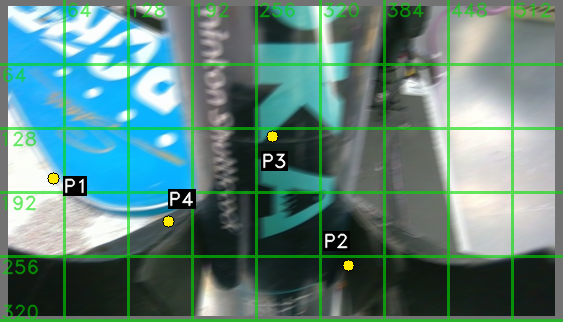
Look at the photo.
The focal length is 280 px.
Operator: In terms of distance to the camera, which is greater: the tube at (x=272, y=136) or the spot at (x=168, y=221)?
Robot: the spot at (x=168, y=221)
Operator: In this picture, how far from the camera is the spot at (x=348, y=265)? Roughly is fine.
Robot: 120 mm
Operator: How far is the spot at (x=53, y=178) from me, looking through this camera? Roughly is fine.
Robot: 314 mm
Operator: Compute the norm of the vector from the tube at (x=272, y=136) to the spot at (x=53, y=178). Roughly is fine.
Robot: 357 mm
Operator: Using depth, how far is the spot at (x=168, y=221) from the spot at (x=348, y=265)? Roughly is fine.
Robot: 77 mm
